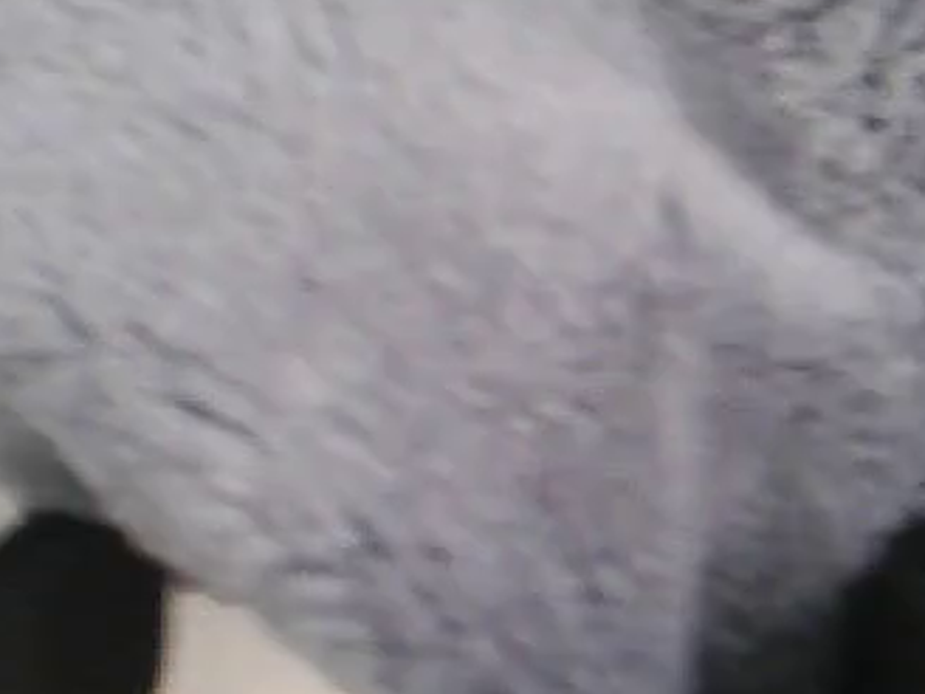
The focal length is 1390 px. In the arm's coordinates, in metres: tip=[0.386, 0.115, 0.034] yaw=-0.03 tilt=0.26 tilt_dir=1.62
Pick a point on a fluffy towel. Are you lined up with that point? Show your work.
Fluffy towel: at (545, 272)
Going straight down, the gripper lands at: (484, 631)
Offset right in the image ≈ 0.003 m
Offset up in the image ≈ 0.033 m
Image right, in the arm's axes = (cos(yaw), sin(yaw)) = (cos(-0.03), sin(-0.03)) = (1.000, -0.030)
Image up, in the arm's axes = (-sin(yaw), cos(yaw)) = (0.030, 1.000)
Move = offset right · image right + offset up · image up = 0.003 · (1.000, -0.030) + 0.033 · (0.030, 1.000) = (0.004, 0.033) m
Goal = tip + move = (0.386, 0.115) + (0.004, 0.033) = (0.390, 0.148) m
Length of the move = √(0.004² + 0.033²) = 0.033 m
Lined up (within 0.02 m)? 0.033 ≥ 0.02, so no
